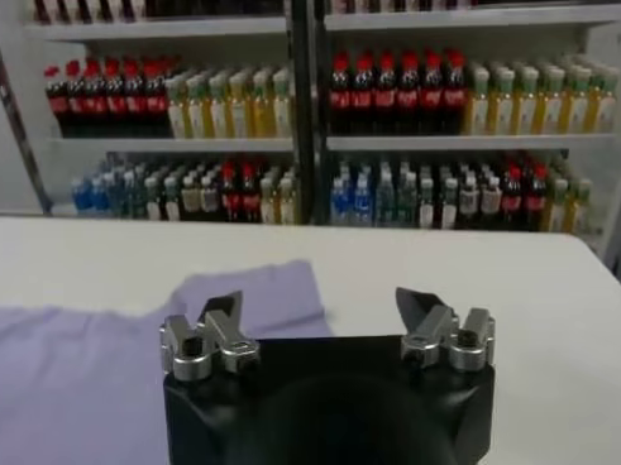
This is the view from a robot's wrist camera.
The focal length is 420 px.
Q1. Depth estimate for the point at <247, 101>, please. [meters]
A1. Roughly 1.373 m from the viewpoint.

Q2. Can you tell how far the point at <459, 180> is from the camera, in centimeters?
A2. The camera is 143.0 cm from the point at <459, 180>.

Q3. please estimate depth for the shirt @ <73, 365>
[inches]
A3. The camera is 15.5 in from the shirt @ <73, 365>.

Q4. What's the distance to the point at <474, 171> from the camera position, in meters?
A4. It's about 1.480 m away.

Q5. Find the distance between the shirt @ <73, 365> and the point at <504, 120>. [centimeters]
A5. About 128.5 cm.

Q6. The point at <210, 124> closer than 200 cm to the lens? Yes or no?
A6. yes

